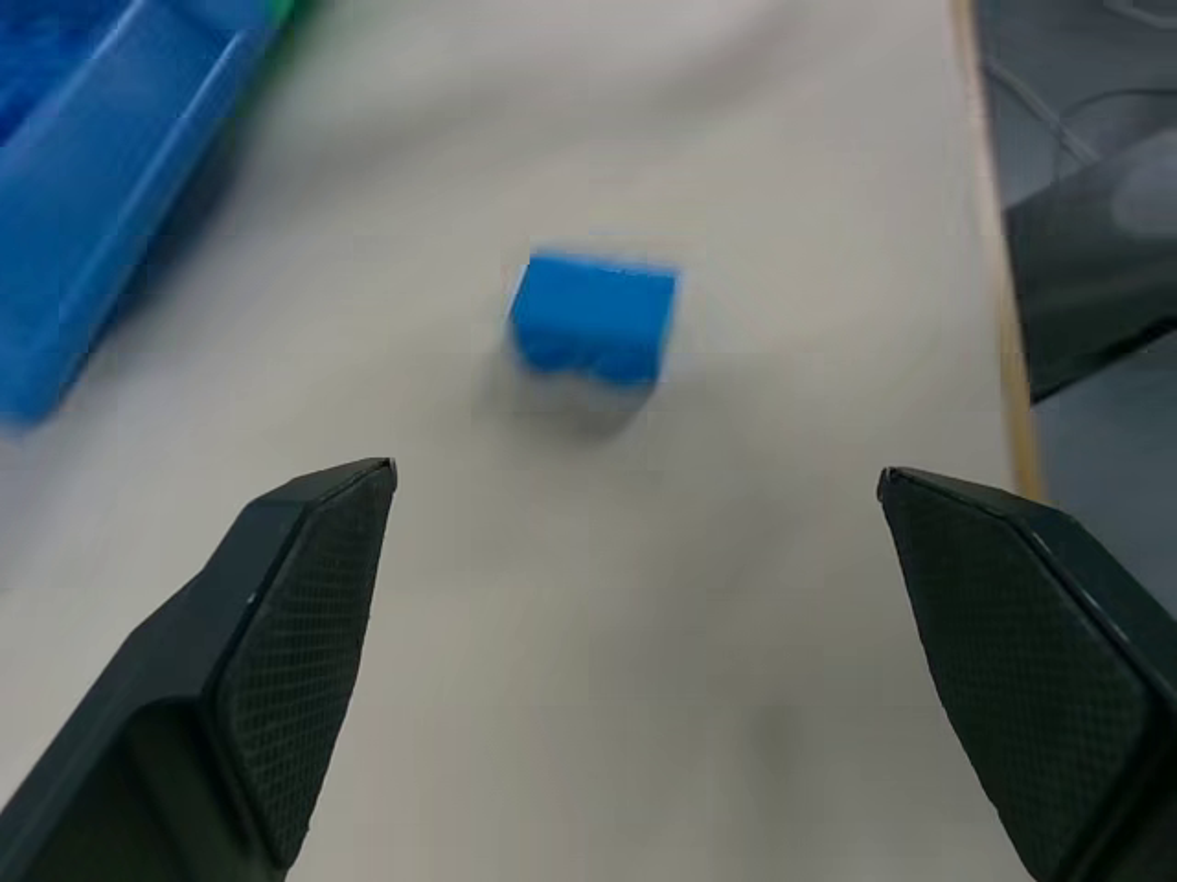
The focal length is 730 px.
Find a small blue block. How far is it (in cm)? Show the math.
Location: (591, 316)
Edges: (512, 308), (666, 330)
Size in pixels = sqrt((666 - 512)^2 + (330 - 308)^2) = 156 px
Physical size ≈ 3.4 cm
Distance = focal length * physical size / size in pixels = 730 * 3.4 / 156 = 15.9 cm
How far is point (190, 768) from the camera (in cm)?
5.8
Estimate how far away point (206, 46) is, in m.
0.193
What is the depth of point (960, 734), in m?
0.082
